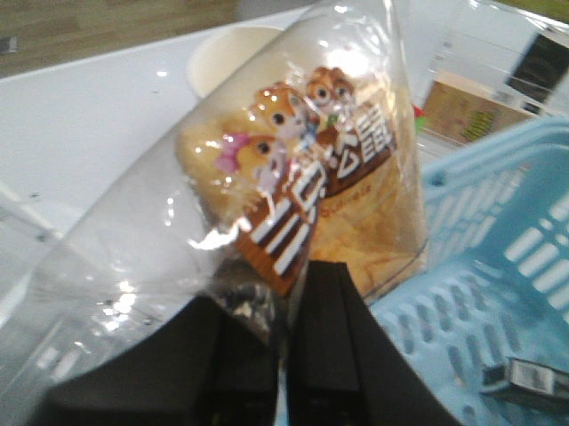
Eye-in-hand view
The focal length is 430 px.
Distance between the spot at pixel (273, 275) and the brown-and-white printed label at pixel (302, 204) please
1.9 cm
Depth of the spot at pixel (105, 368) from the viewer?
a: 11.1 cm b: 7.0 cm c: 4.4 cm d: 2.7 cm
b
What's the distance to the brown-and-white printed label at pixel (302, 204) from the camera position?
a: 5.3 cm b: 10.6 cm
b
